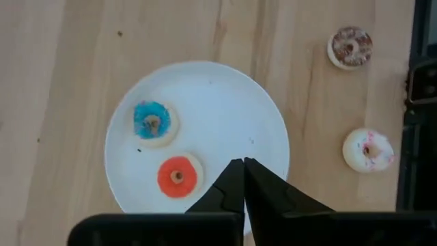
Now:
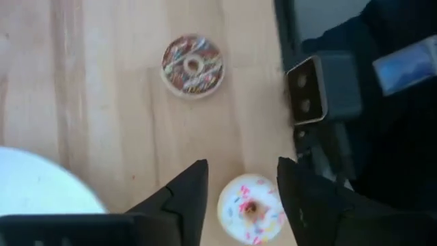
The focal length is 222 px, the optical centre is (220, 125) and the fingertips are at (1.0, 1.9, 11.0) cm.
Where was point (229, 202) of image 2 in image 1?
[358, 139]
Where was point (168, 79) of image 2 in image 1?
[334, 52]
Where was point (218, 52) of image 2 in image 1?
[371, 42]
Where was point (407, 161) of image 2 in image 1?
out of view
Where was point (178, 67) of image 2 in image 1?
[343, 45]
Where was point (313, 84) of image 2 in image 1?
out of view
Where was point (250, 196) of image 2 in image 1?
[372, 140]
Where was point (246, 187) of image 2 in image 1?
[371, 133]
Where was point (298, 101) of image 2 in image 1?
[422, 87]
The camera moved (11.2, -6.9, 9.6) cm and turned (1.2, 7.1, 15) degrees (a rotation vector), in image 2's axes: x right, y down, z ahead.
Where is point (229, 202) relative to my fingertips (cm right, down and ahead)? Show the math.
In image 1: (358, 139)
Lens distortion: small
With the camera's turn undone = (358, 139) rotated by (-1.2, -7.1, -15) degrees = (322, 112)
Shift in x = 322 - 229 = 93 px
Pixels from centre = 322 - 220 = 102 px
Depth = (focal length * move right - pixels from centre * move ahead) / shift = (222 * 11.2 - 102 * 9.6) / 93 = (2486.4 - 979.2) / 93 = 1507.2 / 93 = 16.2 cm
Right of the camera = (x - centre x) * depth / focal length = (229 - 220) * 16.2 / 222 = 0.7 cm
Down from the camera = (y - centre y) * depth / focal length = (202 - 125) * 16.2 / 222 = 5.6 cm
Offset = (right, down, depth) - fingertips = (0.7, 5.6, 16.2) - (1.0, 1.9, 11.0) = (-0.3, 3.7, 5.2) cm
Would closing now pinch that exact spot? no
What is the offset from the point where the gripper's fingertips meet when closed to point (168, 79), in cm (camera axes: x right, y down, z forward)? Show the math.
In image 1: (334, 52)
Lens distortion: small
With the camera's turn undone = (334, 52) rotated by (-1.2, -7.1, -15) degrees = (280, 38)
Shift in x = 280 - 168 = 112 px
Pixels from centre = 280 - 220 = 60 px
Depth = (focal length * move right - pixels from centre * move ahead) / shift = (222 * 11.2 - 60 * 9.6) / 112 = (2486.4 - 576) / 112 = 1910.4 / 112 = 17.1 cm
Right of the camera = (x - centre x) * depth / focal length = (168 - 220) * 17.1 / 222 = -4.0 cm
Down from the camera = (y - centre y) * depth / focal length = (79 - 125) * 17.1 / 222 = -3.5 cm
Offset = (right, down, depth) - fingertips = (-4.0, -3.5, 17.1) - (1.0, 1.9, 11.0) = (-5.0, -5.4, 6.1) cm
Would closing now pinch that exact spot? no
